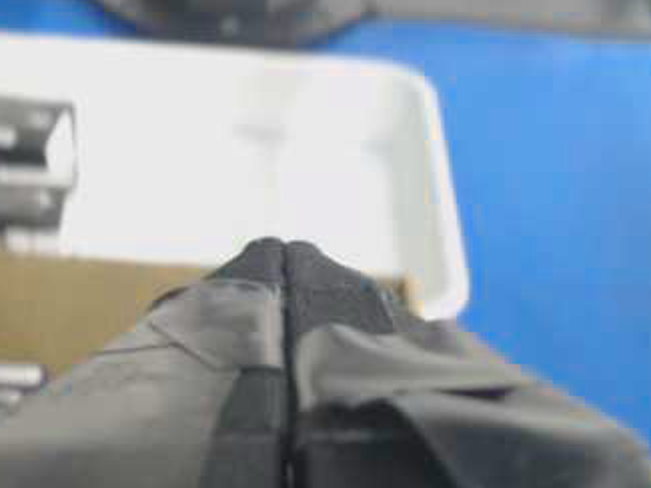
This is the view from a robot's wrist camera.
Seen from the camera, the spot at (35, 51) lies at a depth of 70 cm.
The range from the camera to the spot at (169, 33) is 76 cm.
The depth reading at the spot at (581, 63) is 86 cm.
